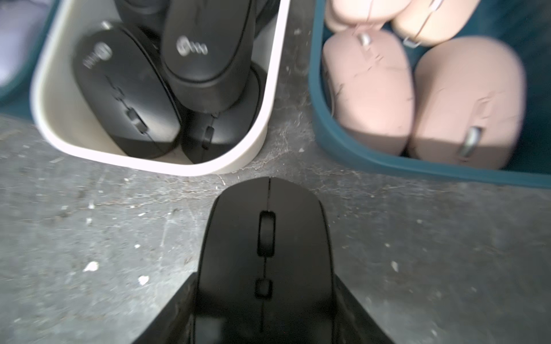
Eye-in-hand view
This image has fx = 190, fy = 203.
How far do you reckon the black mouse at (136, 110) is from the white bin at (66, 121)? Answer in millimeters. About 54 mm
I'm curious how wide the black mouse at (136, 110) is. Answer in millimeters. About 55 mm
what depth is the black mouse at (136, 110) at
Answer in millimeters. About 134 mm
